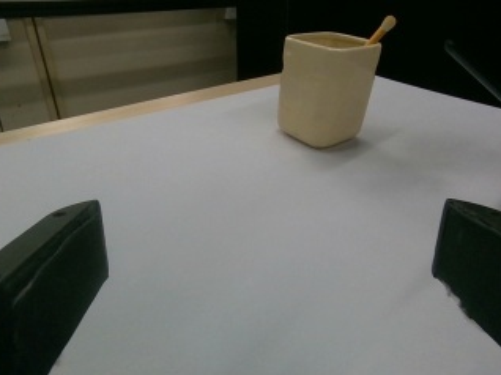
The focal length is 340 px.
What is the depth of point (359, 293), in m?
0.221
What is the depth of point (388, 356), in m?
0.186
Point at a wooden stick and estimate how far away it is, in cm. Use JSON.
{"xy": [388, 22], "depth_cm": 34.8}
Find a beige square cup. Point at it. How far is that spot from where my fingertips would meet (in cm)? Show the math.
Where the fingertips would meet: pixel (264, 212), depth: about 11.4 cm
Beige square cup: pixel (331, 62), depth: about 33.4 cm
Forward = object depth - fingertip depth = 33.4 - 11.4 = 22.0 cm
Right of the fingertips: about 8.5 cm
Down from the fingertips: about -13.2 cm
Distance = sqrt(forward^2 + right^2 + down^2) = sqrt(22.0^2 + 8.5^2 + (-13.2)^2) = 27.0 cm
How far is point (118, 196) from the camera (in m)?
0.302
